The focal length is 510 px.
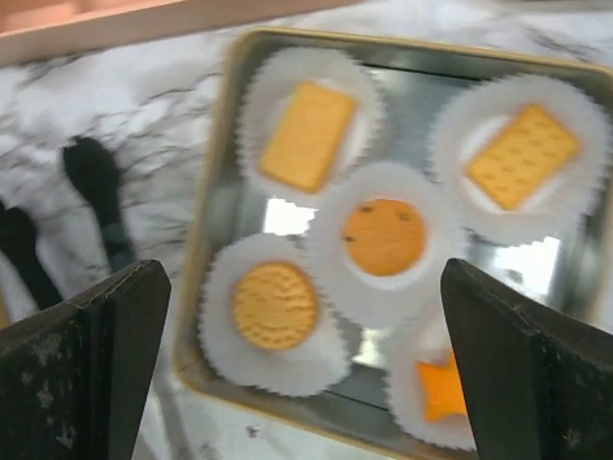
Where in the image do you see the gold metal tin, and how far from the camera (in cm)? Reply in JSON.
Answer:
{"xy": [417, 53], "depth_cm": 24.0}

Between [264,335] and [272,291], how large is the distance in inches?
0.99

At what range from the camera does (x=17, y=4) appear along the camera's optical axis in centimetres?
31.9

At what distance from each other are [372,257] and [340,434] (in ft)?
0.291

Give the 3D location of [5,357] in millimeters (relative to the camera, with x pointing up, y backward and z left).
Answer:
(-20, -82, 47)

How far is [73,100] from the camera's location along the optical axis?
0.336 meters

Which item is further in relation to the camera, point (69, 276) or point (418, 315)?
point (69, 276)

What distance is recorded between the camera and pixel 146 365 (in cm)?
13.5

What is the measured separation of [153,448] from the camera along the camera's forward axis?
327 mm

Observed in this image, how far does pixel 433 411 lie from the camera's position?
0.252 m

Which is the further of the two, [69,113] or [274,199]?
[69,113]

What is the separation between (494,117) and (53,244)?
0.287 meters

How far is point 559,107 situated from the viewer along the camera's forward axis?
23.3cm

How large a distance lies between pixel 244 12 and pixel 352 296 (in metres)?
0.171

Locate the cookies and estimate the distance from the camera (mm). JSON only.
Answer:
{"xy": [386, 235], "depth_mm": 269}

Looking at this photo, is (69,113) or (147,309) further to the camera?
(69,113)

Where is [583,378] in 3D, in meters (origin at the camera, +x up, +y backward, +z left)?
(-0.020, -0.067, -0.037)

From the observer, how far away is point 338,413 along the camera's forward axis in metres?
0.267

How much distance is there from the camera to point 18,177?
0.350 m
